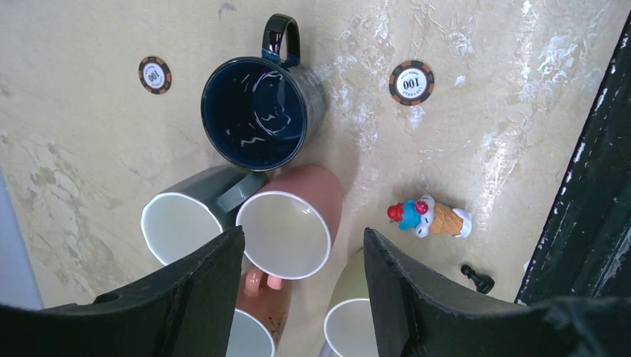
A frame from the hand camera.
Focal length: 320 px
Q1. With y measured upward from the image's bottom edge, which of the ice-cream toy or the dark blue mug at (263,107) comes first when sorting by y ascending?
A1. the ice-cream toy

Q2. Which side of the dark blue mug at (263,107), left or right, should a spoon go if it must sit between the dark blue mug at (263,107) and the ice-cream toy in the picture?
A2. right

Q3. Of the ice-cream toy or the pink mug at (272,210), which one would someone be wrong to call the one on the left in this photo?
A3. the ice-cream toy

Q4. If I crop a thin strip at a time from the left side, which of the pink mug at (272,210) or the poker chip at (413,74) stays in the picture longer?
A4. the poker chip

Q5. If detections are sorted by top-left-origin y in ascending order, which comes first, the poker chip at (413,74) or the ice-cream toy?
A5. the poker chip

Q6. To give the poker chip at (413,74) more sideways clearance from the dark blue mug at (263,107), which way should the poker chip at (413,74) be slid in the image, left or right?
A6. right

